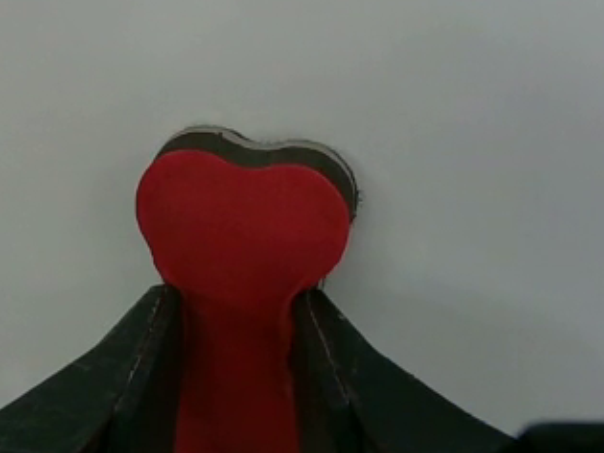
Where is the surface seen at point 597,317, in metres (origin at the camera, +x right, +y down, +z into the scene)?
(0.061, 0.019, 0.163)

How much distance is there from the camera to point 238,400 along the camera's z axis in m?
0.144

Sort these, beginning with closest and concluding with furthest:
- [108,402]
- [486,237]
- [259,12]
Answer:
[108,402] → [259,12] → [486,237]

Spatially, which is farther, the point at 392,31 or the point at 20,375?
the point at 20,375

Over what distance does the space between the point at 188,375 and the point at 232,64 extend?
5.9 centimetres

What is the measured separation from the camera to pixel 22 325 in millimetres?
164

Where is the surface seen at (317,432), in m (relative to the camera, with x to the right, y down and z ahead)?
(0.002, 0.026, 0.096)

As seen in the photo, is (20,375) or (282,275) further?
(20,375)

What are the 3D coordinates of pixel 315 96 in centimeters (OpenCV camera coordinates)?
(0.2, -2.4, 14.1)

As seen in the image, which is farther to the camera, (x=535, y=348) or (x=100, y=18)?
(x=535, y=348)

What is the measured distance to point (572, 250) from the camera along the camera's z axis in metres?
0.156

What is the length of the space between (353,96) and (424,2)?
0.068 feet

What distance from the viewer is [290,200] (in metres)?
0.132

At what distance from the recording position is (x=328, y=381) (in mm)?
96

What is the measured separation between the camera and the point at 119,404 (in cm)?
8.7

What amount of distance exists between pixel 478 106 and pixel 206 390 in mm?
74

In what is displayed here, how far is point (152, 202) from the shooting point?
0.440 ft

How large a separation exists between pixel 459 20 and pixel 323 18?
2.4 cm

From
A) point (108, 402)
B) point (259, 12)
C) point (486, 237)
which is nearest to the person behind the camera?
point (108, 402)

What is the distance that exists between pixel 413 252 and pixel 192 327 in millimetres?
47

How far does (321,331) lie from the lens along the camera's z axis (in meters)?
0.115

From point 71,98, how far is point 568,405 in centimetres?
12.5

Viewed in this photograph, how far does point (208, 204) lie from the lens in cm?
13.3
